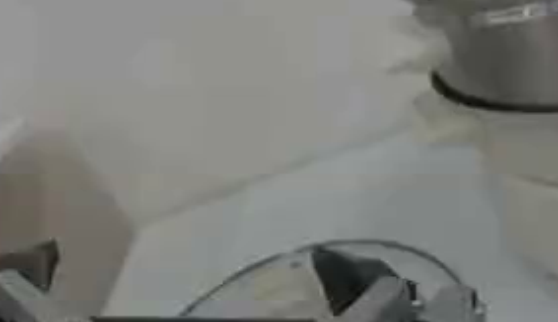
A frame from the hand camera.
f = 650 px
For this image, determine the depth of the spot at <373, 99>. (in m) Number only.
0.803
Which object has the greater depth, the spot at <144, 228> or the spot at <557, 208>?
spot at <144, 228>
In three-dimensional space, how far apart are the spot at <206, 157> and the spot at <107, 216>, in m? Number only.
0.168
Along the viewing direction, how far away is the spot at <127, 42>, in m? Number only.
0.781
